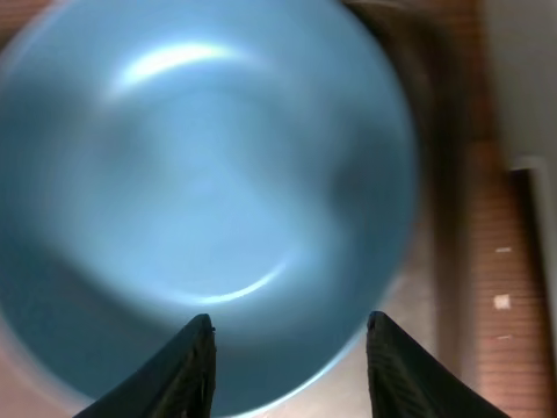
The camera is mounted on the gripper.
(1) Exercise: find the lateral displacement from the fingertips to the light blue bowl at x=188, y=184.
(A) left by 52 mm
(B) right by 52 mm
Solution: (A)
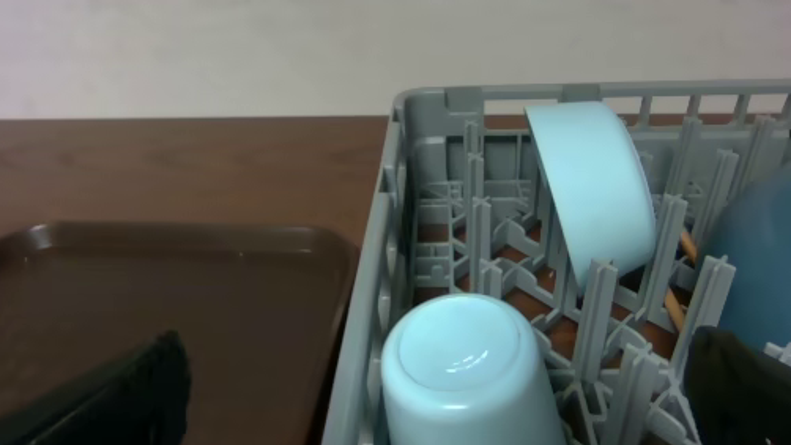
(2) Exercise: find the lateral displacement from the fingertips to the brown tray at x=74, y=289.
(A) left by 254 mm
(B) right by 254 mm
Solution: (A)
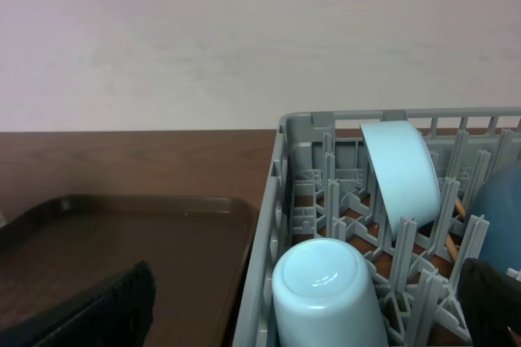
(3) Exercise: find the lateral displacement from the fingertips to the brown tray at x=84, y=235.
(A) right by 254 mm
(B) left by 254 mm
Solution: (B)
